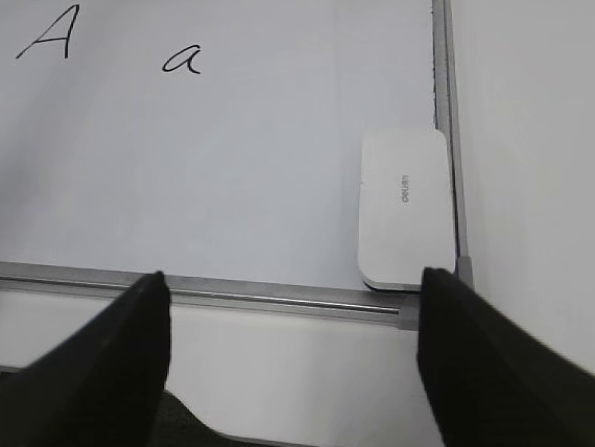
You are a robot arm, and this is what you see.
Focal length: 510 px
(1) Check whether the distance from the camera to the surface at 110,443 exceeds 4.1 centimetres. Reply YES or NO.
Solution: YES
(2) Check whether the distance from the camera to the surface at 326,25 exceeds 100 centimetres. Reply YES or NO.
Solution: NO
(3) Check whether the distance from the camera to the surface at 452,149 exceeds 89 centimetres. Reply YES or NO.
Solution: NO
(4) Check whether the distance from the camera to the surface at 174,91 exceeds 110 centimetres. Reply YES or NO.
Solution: NO
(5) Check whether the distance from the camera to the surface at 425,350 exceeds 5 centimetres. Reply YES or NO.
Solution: YES
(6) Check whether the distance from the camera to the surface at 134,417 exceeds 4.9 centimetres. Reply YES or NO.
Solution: YES
